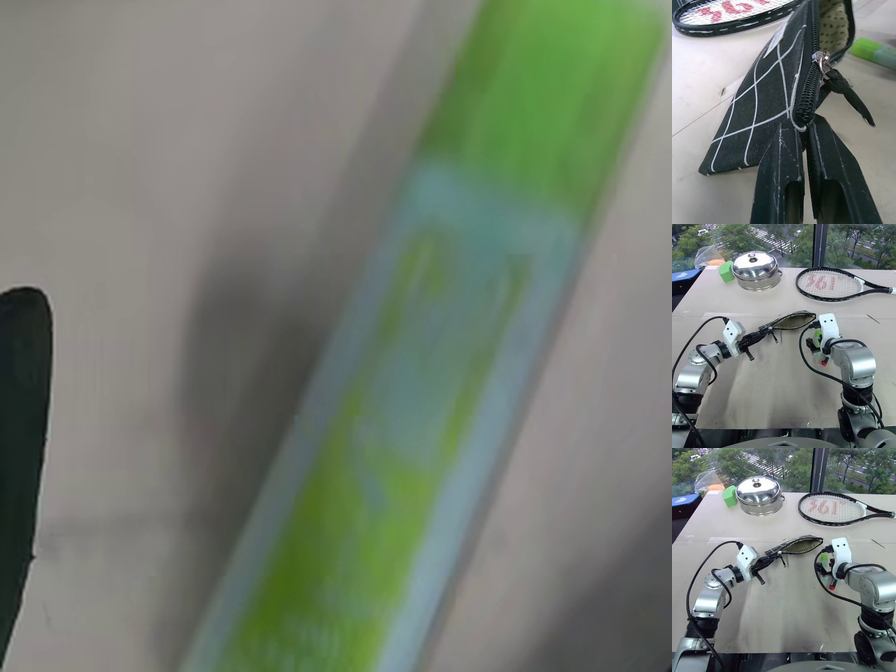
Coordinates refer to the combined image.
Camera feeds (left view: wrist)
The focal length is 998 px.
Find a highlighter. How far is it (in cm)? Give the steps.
Location: (434, 388)
Endpoints: (330, 341), (518, 426)
Size in the image = √((518 - 330)² + (426 - 341)²) = 206 px
Physical size ≈ 2.4 cm
Distance = focal length · physical size / size in the image = 998 · 2.4 / 206 = 11.6 cm
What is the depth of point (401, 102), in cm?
13.6
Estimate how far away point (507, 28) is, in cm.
13.1
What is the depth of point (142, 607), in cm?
11.7
